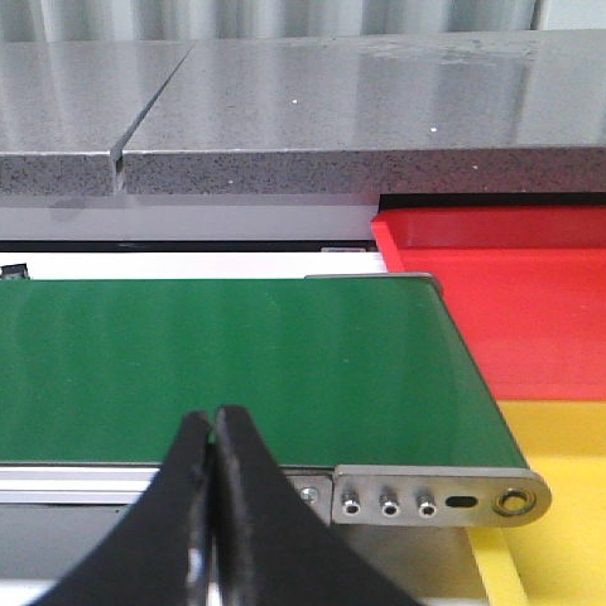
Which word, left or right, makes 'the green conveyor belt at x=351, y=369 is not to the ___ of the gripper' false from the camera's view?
Right.

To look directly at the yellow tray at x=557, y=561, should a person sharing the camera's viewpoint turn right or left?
Right.

